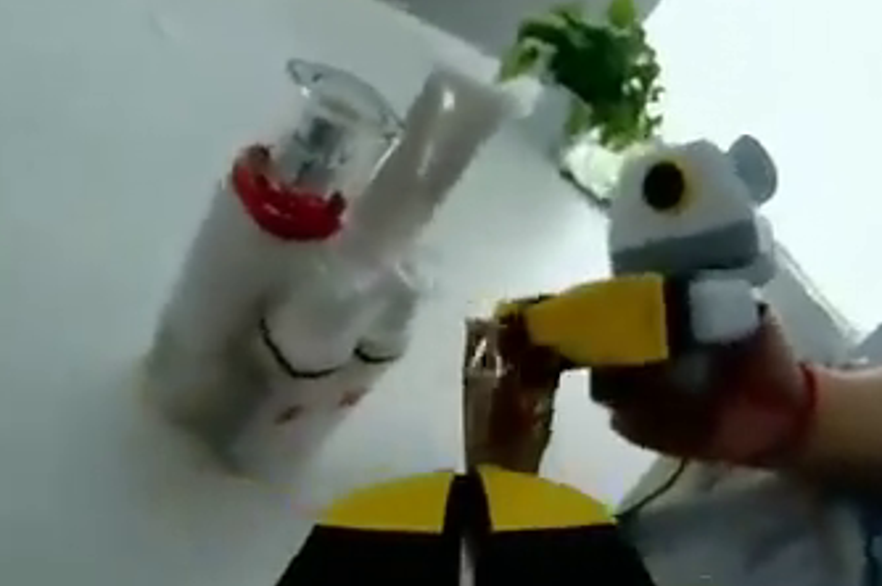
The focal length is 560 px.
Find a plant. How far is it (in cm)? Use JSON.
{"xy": [600, 62], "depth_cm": 115.1}
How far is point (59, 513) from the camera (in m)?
0.154
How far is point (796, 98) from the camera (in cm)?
214.7
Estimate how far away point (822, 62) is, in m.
2.067
